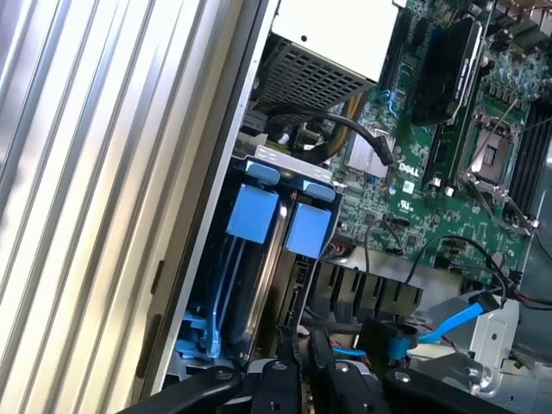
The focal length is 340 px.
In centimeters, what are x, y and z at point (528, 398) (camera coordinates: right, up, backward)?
(24.0, -17.8, -32.0)

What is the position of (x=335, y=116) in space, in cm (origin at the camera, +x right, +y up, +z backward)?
(4.2, 6.6, -23.6)

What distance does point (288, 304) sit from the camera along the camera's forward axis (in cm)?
18.6

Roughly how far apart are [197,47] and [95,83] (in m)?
0.097

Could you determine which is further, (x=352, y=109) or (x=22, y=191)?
(x=22, y=191)

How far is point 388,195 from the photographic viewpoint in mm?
357

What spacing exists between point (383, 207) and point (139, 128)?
0.252 metres

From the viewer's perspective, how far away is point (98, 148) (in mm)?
296

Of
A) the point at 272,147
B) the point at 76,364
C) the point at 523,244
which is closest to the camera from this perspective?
the point at 272,147

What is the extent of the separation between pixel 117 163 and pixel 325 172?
20.6 cm

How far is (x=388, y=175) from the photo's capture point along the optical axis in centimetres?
35.5

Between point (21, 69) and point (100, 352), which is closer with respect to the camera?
point (21, 69)

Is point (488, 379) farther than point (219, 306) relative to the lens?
Yes

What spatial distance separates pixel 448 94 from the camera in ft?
0.970

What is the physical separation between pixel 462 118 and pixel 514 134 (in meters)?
0.114

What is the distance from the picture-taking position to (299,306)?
0.632 ft

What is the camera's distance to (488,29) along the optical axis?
1.252 ft

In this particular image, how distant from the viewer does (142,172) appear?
0.308 metres

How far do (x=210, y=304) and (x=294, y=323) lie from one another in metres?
0.050

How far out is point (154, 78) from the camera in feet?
1.007

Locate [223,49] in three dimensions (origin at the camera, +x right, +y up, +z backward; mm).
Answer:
(-50, 155, -324)

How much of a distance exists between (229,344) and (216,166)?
10.6cm

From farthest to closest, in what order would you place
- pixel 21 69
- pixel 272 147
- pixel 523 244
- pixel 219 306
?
pixel 523 244, pixel 21 69, pixel 272 147, pixel 219 306
